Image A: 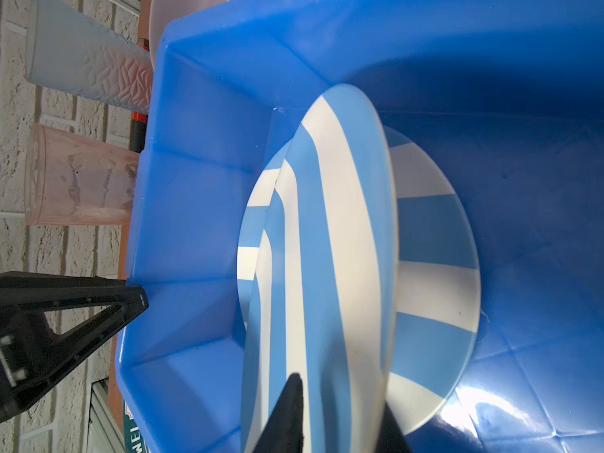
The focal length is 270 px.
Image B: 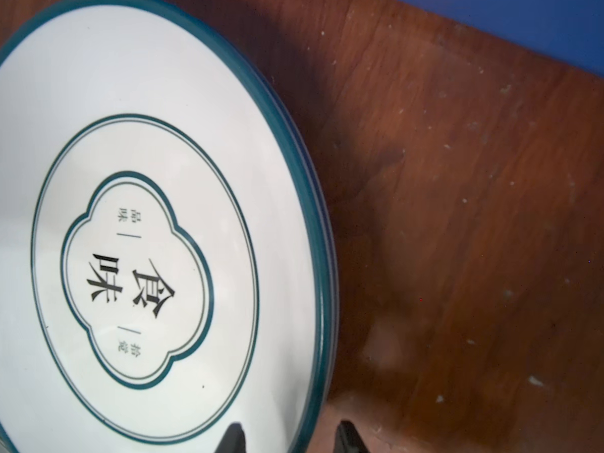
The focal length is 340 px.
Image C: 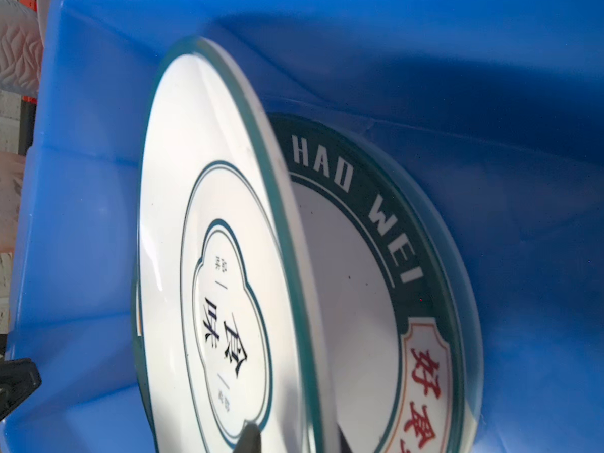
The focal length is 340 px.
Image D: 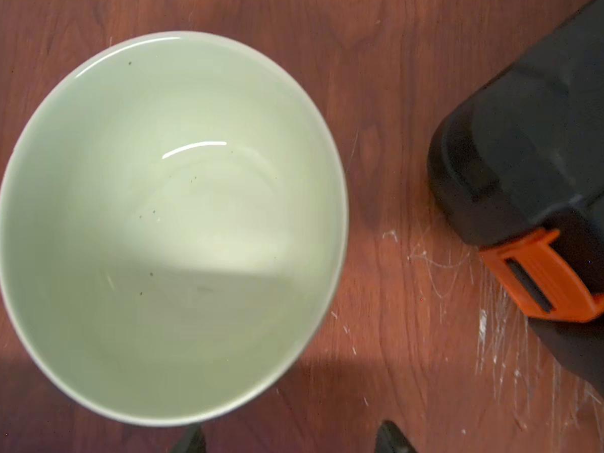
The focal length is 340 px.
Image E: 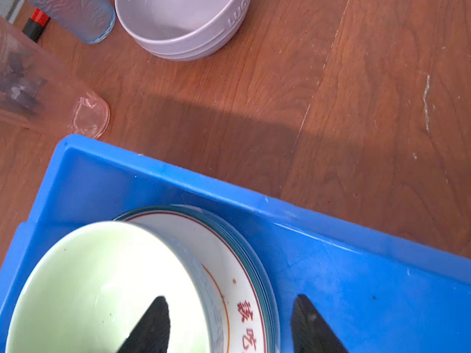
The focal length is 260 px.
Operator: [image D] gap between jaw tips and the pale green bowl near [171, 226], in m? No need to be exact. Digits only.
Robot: 0.15
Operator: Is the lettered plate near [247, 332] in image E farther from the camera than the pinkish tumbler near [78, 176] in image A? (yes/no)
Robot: No
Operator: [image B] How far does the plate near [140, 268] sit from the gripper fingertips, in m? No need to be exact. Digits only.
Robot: 0.09
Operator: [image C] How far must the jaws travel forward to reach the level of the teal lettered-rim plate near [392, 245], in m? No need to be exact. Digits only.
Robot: 0.05
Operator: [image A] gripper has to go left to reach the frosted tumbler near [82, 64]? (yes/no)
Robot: Yes
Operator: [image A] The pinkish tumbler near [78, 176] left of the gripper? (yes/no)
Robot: Yes
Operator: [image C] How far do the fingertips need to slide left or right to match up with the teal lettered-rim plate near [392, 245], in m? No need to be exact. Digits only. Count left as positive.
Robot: -0.04
